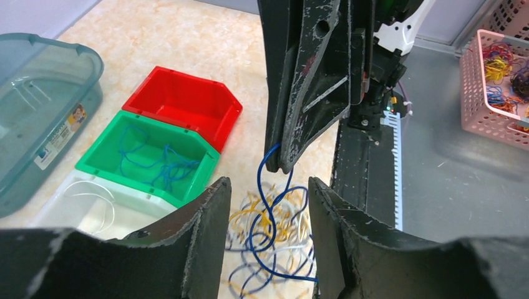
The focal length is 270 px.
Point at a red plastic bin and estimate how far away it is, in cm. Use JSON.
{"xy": [182, 99], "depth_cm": 55.4}
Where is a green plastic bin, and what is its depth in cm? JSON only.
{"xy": [136, 135], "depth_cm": 48.4}
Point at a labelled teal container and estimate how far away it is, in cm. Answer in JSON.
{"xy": [50, 68], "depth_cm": 56.3}
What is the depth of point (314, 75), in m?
0.164
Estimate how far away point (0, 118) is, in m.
0.515
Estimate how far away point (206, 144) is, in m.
0.456
